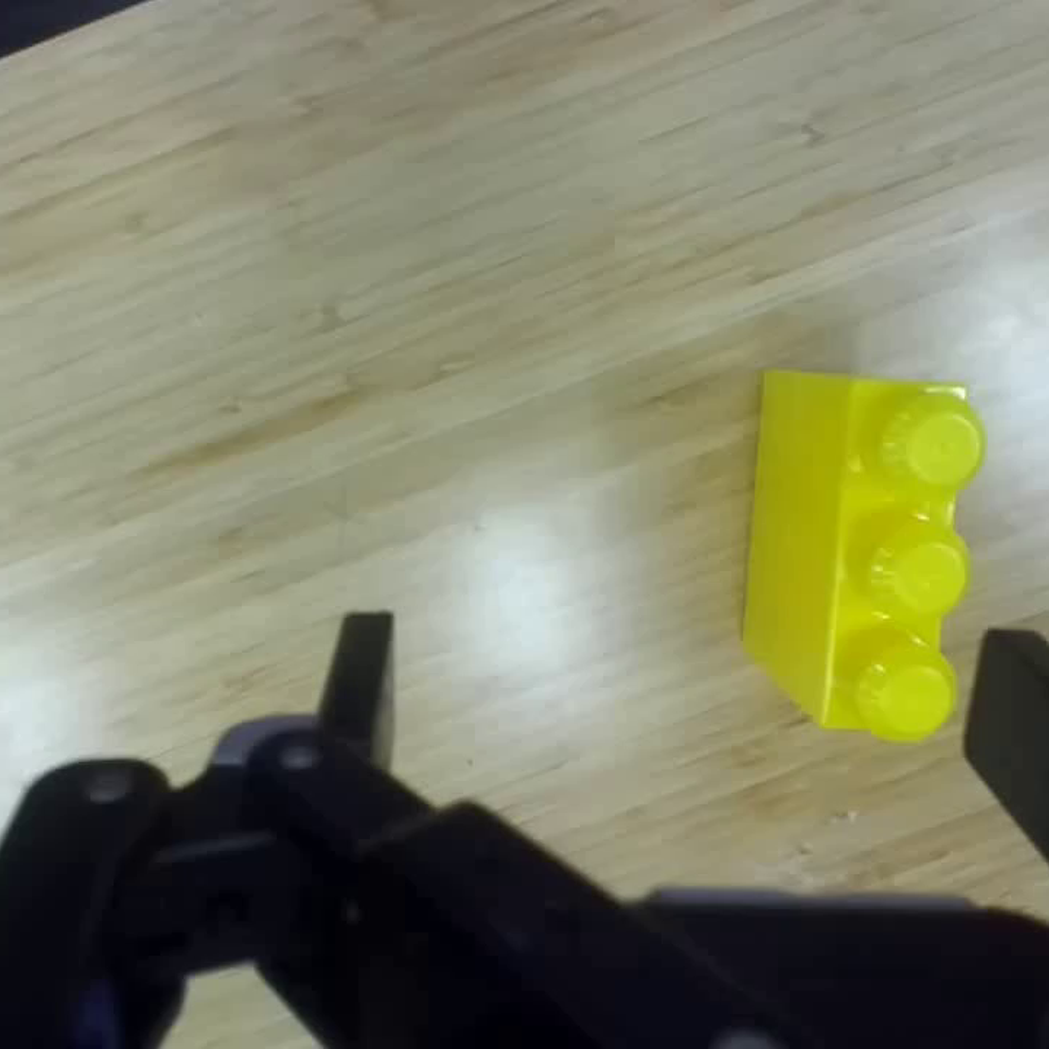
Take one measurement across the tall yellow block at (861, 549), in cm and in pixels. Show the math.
Actual size ≈ 9.4 cm
Edges: (845, 727), (877, 380)
Size in pixels = √((877 − 845)² + (727 − 380)²) = 348 px
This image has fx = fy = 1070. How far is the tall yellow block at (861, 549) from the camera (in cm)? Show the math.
Distance from the camera = focal length × actual size ÷ size in pixels = 1070 × 9.4 ÷ 348 = 28.9 cm
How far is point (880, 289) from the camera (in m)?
0.35
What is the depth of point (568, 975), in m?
0.08
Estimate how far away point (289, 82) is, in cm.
33.3
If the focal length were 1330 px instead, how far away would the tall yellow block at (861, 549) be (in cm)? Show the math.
Distance from the camera = focal length × actual size ÷ size in pixels = 1330 × 9.4 ÷ 348 = 35.9 cm
